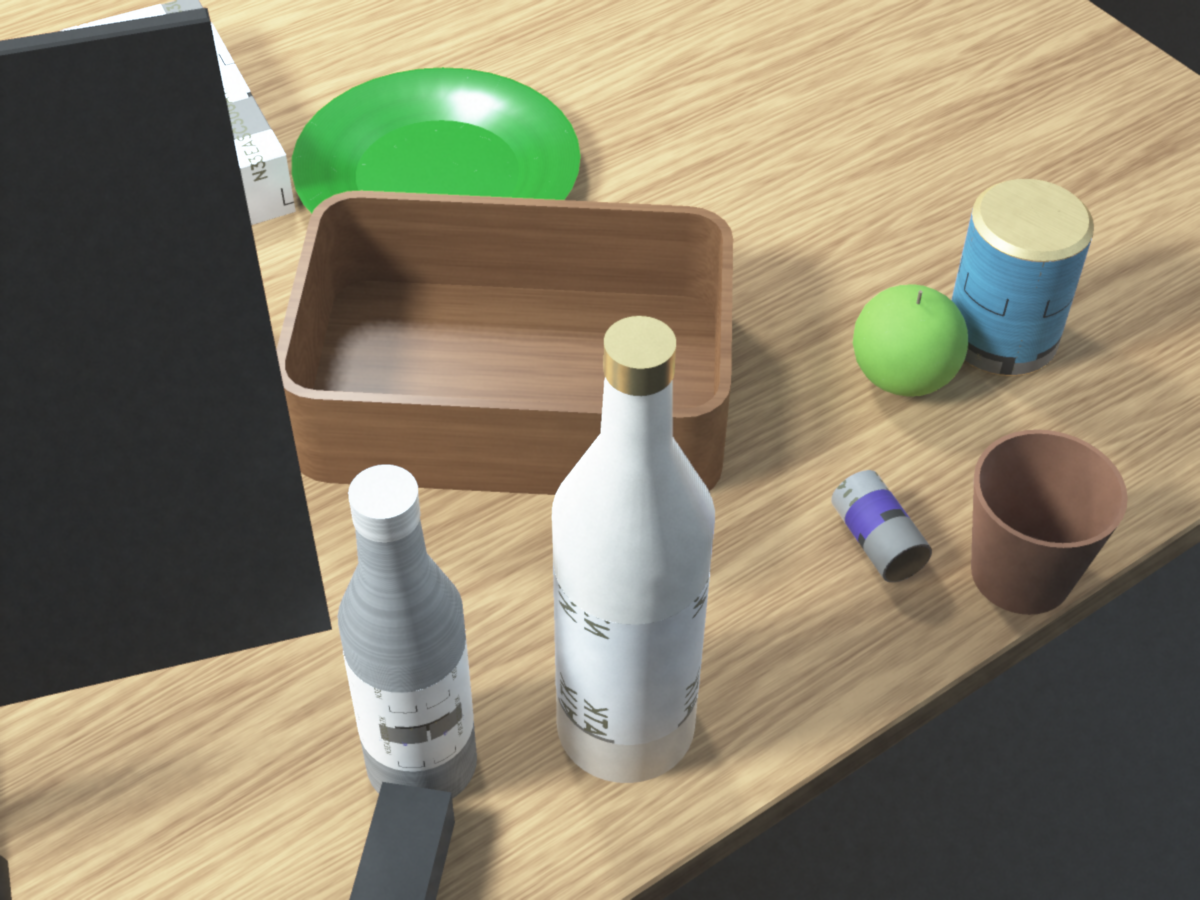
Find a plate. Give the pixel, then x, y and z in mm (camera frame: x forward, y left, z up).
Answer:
(437, 139), at (1244, 119, 228)

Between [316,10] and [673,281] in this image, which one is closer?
[673,281]

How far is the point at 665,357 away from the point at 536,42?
69.4 centimetres

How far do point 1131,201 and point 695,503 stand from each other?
0.59 metres

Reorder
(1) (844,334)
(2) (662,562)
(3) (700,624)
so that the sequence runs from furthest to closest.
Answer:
(1) (844,334) > (3) (700,624) > (2) (662,562)

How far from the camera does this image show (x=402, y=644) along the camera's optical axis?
30.94 inches

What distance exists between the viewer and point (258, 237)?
1181 millimetres

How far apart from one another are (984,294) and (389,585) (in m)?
0.47

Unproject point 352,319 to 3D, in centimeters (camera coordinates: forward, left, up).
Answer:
(112.6, 16.4, 8.7)

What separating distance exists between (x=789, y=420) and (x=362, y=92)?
0.43 meters

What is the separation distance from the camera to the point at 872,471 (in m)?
1.01

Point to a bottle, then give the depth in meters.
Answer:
(405,644), 0.786 meters

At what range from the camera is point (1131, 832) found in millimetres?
1642

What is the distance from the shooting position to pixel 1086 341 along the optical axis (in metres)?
1.12

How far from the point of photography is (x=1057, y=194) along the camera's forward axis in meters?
1.05

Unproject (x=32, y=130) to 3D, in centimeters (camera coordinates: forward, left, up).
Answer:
(59.5, 19.9, 11.2)

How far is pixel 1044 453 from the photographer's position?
0.97 meters

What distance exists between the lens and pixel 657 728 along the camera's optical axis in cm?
87.1

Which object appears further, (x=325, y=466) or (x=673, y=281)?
(x=673, y=281)
